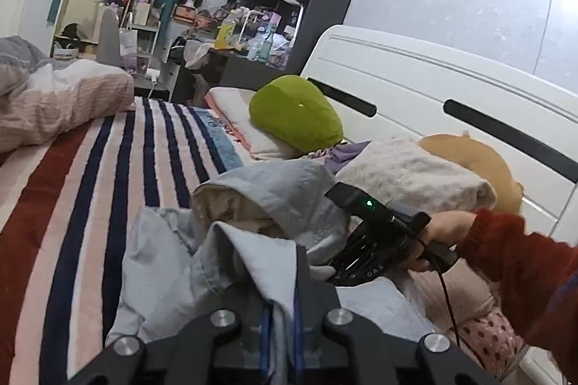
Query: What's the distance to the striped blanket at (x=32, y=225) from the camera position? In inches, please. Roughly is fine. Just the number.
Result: 15
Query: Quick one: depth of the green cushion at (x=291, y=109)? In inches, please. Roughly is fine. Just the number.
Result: 41
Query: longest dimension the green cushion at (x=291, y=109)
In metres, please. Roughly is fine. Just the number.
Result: 0.34
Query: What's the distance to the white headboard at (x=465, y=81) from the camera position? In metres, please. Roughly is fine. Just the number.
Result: 0.91
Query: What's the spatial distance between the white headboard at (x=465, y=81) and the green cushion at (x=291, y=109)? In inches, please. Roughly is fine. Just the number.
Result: 24
